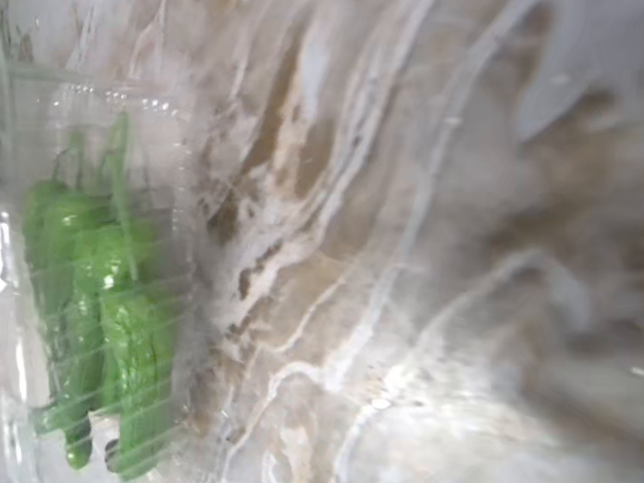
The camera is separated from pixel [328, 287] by 0.14 meters.
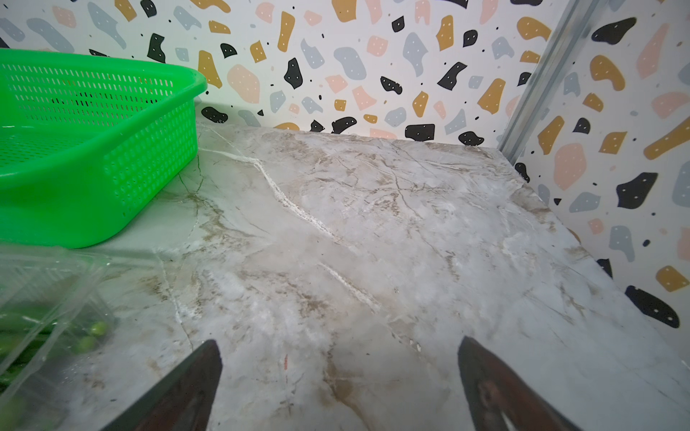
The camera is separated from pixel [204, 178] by 0.32 meters.
